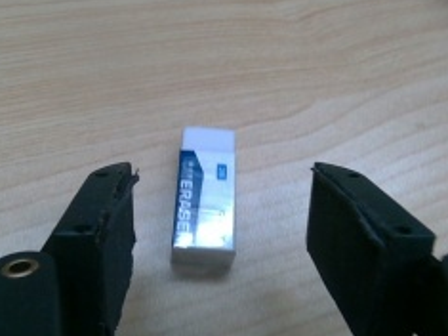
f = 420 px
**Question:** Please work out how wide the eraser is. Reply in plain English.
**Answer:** The estimated width of the eraser is 0.6 in.

